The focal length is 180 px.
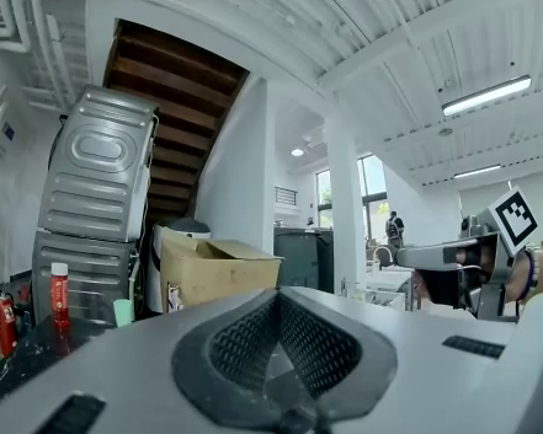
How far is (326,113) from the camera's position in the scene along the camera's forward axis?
6.432ft

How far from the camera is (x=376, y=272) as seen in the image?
2.02 meters

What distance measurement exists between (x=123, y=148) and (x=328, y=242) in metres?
1.98

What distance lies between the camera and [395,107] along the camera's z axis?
208.0cm

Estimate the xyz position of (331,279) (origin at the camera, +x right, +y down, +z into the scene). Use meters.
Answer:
(0.634, 0.672, 1.884)

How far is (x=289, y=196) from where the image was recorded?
17.133ft

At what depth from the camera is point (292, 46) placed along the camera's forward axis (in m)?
1.34

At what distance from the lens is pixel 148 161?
1239 millimetres

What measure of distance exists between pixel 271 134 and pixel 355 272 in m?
1.44

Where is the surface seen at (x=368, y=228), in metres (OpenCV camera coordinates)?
(3.288, 0.415, 5.893)

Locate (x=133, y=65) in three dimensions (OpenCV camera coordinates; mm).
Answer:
(-1232, -1312, 1099)

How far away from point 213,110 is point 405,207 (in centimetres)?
665.6

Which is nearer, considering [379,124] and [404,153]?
[379,124]

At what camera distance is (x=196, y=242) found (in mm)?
1275

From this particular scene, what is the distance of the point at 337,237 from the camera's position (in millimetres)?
1795

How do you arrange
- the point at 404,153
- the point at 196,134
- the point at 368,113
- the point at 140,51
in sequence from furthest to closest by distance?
the point at 404,153
the point at 368,113
the point at 196,134
the point at 140,51

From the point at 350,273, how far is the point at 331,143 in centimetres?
141.3

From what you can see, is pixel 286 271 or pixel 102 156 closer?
pixel 102 156

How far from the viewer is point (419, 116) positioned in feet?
7.06

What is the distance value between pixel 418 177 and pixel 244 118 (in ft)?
18.48

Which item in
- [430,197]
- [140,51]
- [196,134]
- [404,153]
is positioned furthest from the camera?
[430,197]

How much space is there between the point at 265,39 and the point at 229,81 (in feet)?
1.76

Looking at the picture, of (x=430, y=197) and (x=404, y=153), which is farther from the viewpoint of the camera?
(x=430, y=197)
